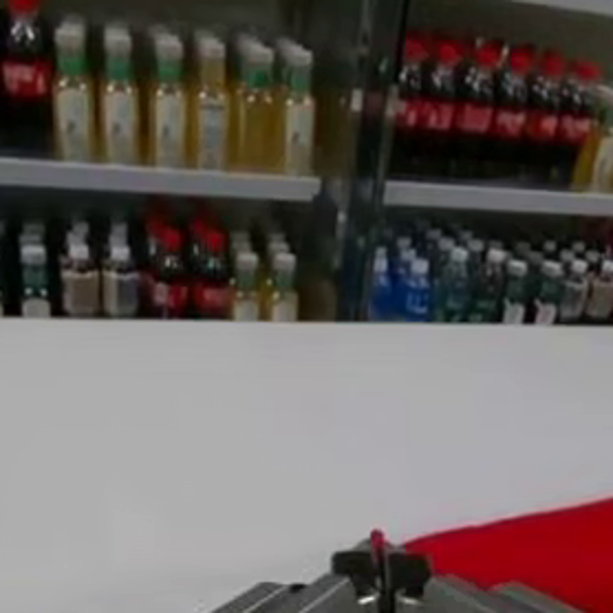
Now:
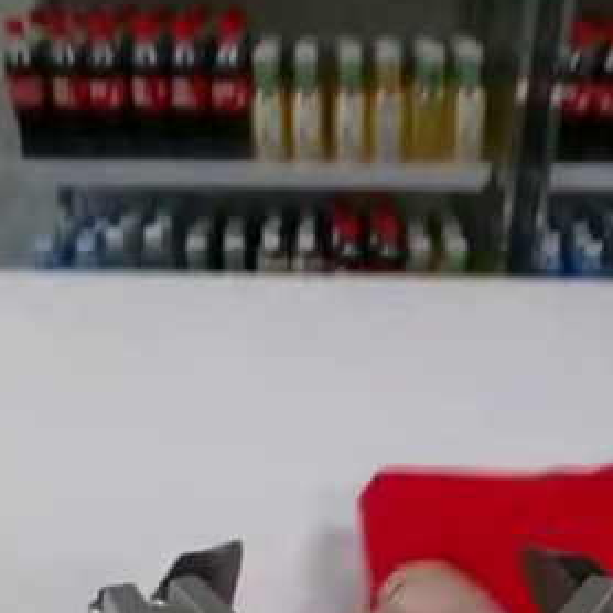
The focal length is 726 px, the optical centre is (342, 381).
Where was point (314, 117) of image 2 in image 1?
[128, 114]
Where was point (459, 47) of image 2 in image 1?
[287, 48]
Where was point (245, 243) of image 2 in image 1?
[47, 253]
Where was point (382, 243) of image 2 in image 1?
[206, 256]
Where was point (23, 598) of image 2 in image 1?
out of view
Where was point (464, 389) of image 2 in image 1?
[394, 472]
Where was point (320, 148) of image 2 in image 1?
[136, 149]
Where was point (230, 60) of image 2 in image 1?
[26, 39]
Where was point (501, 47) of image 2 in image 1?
[327, 54]
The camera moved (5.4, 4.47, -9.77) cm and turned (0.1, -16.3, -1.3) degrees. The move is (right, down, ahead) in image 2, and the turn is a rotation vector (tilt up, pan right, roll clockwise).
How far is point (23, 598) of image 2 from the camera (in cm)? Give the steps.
Match in image 1: out of view, so can't triangulate
Depth ≈ 28.7 cm
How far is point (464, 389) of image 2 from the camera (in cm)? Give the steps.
Match in image 1: (394, 472)
Lens distortion: small
Corrected for the turn = (394, 472) rotated by (-0.1, 16.3, 1.3) degrees = (610, 483)
Disparity in x = 610 - 464 = 146 px
Pixels from centre = 610 - 342 = 268 px
Depth = (focal length · move right - pixels from centre · move ahead) / disparity = (726 · 5.4 - 268 · (-9.77)) / 146 = (3920.4 - (-2618.36)) / 146 = 6538.76 / 146 = 44.8 cm
